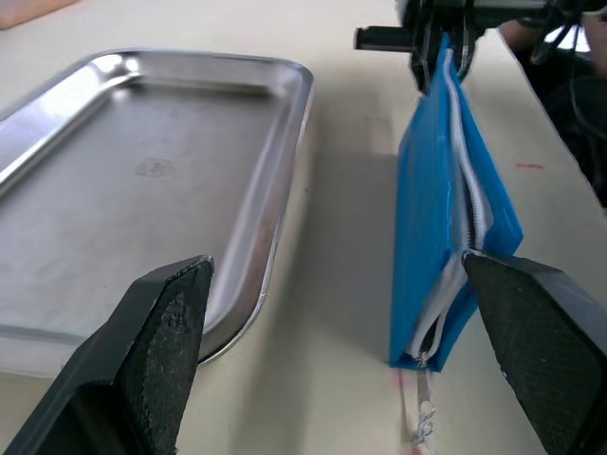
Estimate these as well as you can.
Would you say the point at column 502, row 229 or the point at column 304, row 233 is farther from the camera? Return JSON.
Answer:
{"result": "point at column 304, row 233"}
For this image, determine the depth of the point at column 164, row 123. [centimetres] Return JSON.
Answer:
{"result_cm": 30.2}
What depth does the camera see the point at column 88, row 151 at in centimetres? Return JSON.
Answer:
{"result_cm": 27.3}
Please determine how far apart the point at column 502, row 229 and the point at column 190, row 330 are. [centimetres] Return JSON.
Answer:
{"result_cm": 8.4}
